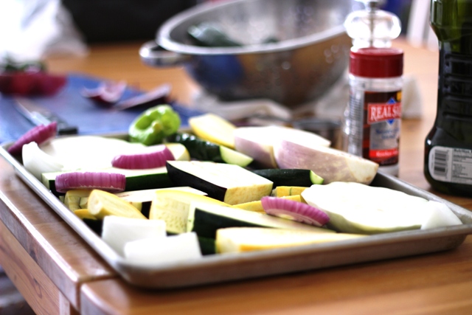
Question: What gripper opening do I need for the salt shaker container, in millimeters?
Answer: 52 mm

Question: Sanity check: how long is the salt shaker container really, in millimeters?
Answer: 122 mm

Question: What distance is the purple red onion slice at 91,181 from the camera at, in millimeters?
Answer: 876 mm

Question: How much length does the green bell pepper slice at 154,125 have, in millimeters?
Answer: 58 mm

